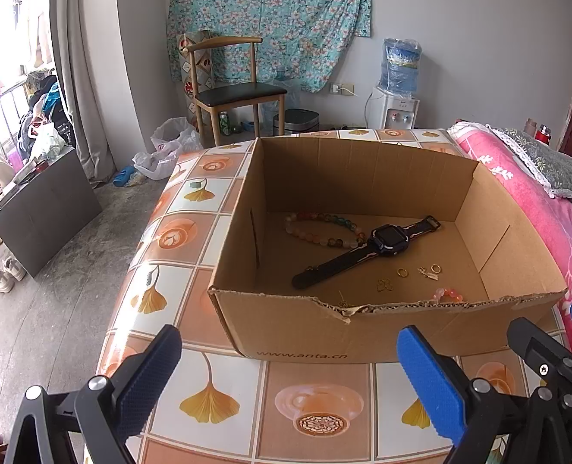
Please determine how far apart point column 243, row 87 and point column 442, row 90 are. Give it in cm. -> Roughly 147.4 centimetres.
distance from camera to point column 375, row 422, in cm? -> Roughly 17.2 centimetres.
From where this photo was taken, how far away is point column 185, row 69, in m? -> Roughly 1.391 metres.
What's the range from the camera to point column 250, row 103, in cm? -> Roughly 117.4 centimetres.
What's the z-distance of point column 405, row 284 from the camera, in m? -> Roughly 0.276 metres.
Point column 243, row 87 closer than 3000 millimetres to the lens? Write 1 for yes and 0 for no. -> 1
